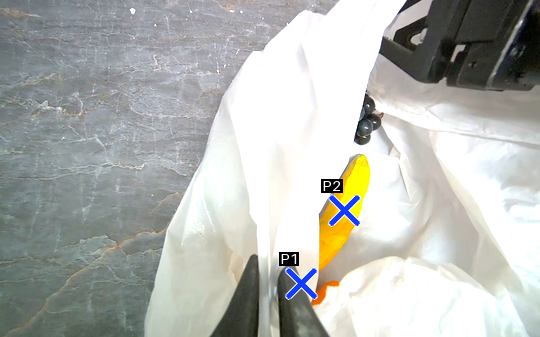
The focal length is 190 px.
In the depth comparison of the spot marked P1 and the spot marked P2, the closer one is the spot marked P1.
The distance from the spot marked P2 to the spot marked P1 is 128 millimetres.
